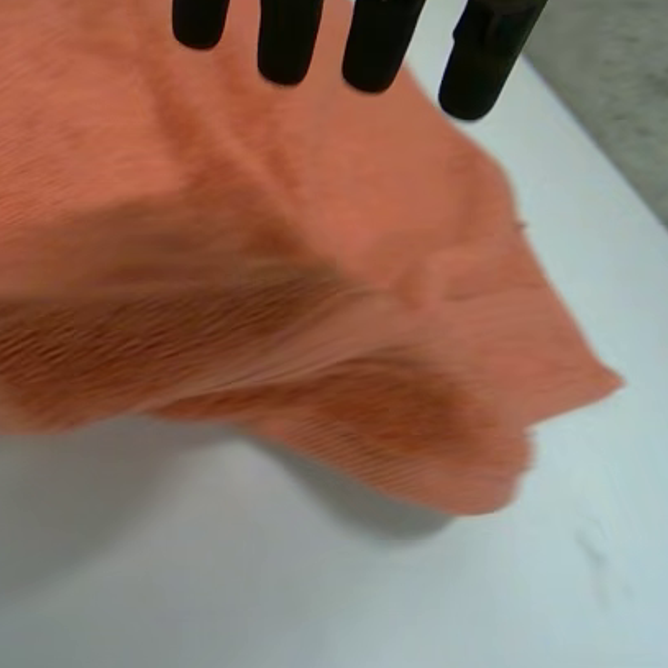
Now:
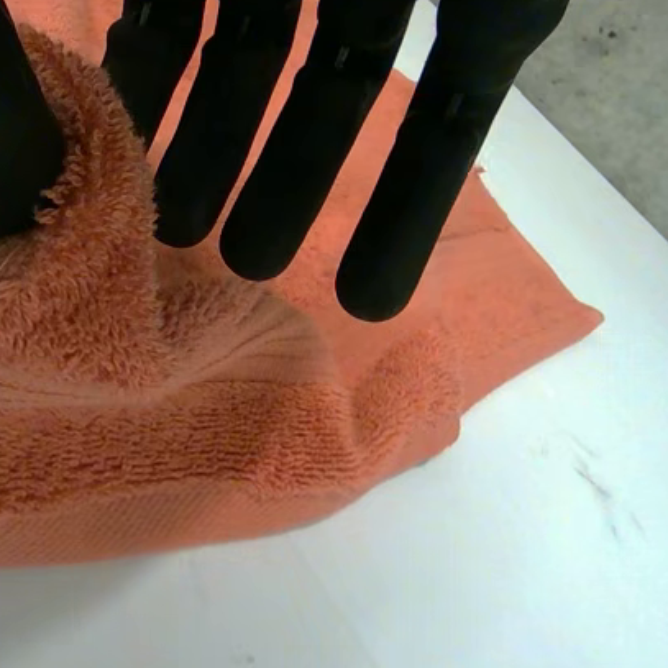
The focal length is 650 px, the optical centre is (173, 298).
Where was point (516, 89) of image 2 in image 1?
[575, 122]
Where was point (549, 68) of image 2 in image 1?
[611, 102]
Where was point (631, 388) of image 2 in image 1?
[644, 449]
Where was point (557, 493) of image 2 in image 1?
[548, 552]
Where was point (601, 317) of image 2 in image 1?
[622, 381]
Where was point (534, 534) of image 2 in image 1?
[519, 591]
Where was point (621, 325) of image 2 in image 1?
[646, 383]
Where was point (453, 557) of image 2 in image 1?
[438, 609]
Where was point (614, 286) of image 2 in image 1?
[647, 340]
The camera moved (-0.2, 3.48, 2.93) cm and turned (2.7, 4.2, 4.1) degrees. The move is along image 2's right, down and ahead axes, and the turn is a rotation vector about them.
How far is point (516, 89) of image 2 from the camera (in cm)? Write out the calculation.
Same point in image 1: (575, 122)
Lens distortion: small
Without the rotation = (575, 122) rotated by (-2.7, -4.2, -4.1) degrees = (496, 136)
Disparity in y = 136 - 89 = 47 px
Pixels from centre = 136 - 298 = -162 px
Depth = (focal length * move down - pixels from centre * move ahead) / disparity = (650 * 3.48 - (-162) * 2.93) / 47 = (2262 - (-474.66)) / 47 = 2736.66 / 47 = 58.2 cm
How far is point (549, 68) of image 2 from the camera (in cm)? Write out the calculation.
Same point in image 1: (611, 102)
Lens distortion: too large to triangulate
Depth by eye ~ 57.0 cm
